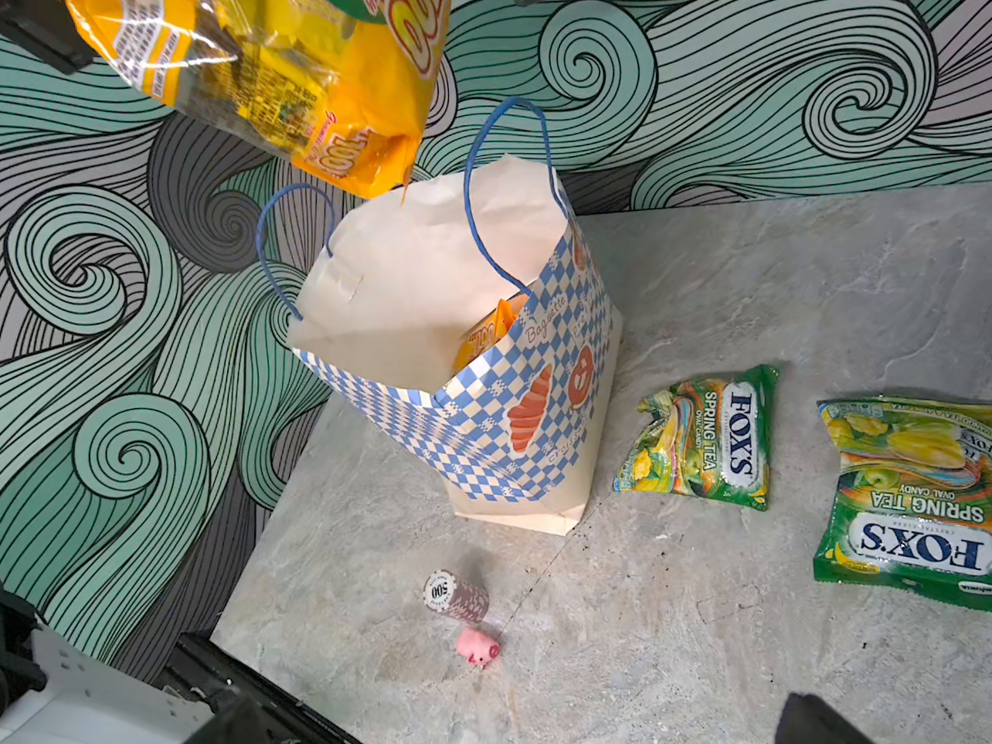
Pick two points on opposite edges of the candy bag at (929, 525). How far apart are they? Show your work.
Physical size ≈ 15.1 cm
Edges: (927, 596), (933, 401)
Size in the image = sqrt((933 - 927)^2 + (596 - 401)^2) = 195 px
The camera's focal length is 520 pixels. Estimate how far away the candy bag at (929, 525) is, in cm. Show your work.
Distance = focal length * physical size / size in the image = 520 * 15.1 / 195 = 40.3 cm
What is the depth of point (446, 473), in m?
0.508
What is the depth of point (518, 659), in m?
0.531
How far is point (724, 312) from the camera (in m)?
0.603
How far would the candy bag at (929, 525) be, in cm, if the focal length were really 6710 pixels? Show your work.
Distance = focal length * physical size / size in the image = 6710 * 15.1 / 195 = 519.6 cm
